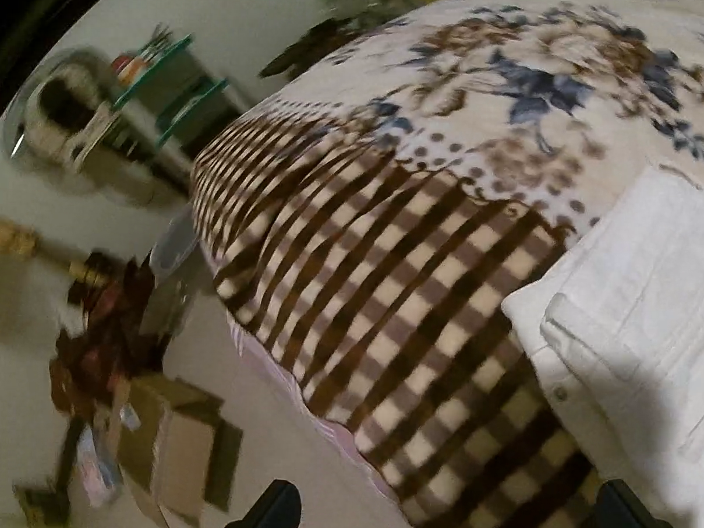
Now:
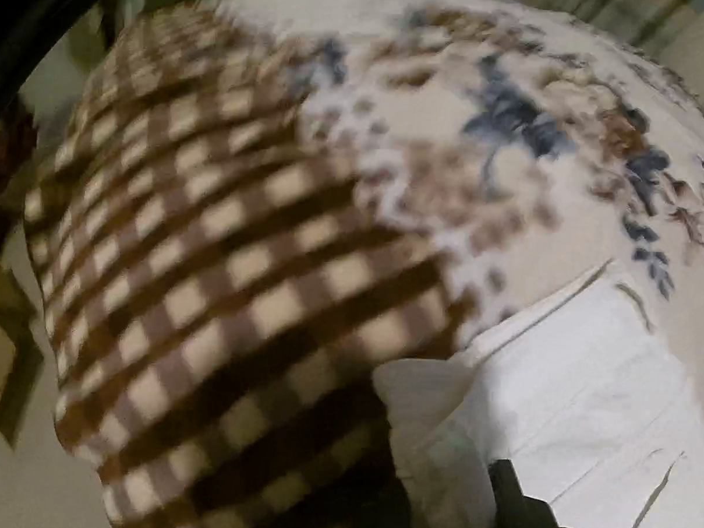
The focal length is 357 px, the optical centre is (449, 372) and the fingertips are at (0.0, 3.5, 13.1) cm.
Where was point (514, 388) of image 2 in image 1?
[612, 269]
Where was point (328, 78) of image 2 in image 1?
[401, 130]
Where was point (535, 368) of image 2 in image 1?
[622, 246]
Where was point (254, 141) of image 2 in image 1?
[380, 186]
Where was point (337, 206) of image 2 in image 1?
[457, 202]
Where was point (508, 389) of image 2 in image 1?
[607, 271]
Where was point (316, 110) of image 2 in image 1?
[408, 154]
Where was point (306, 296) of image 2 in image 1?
[464, 259]
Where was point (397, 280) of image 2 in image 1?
[515, 229]
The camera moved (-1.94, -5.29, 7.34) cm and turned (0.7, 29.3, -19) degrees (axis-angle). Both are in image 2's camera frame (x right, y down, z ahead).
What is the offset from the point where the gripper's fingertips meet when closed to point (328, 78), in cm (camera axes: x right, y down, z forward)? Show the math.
Same point in image 1: (401, 130)
Lens distortion: too large to triangulate
Depth ≈ 16.5 cm
Right of the camera ≈ -8.0 cm
Down from the camera ≈ -19.3 cm
From the fingertips = (right, down, depth) - fingertips = (-8.0, -19.3, 16.5) - (0.0, 3.5, 13.1) = (-8.0, -22.8, 3.4) cm
Between the fingers? no
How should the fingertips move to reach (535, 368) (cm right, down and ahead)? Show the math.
Same point in image 1: (622, 246)
Lens distortion: too large to triangulate
Depth ≈ 15.9 cm
Right of the camera = (x - centre x) × depth / focal length = (535 - 449) × 15.9 / 357 = 3.8 cm
Down from the camera = (y - centre y) × depth / focal length = (368 - 372) × 15.9 / 357 = -0.2 cm
From the fingertips = (right, down, depth) - fingertips = (3.8, -0.2, 15.9) - (0.0, 3.5, 13.1) = (3.8, -3.7, 2.8) cm
Between the fingers? no
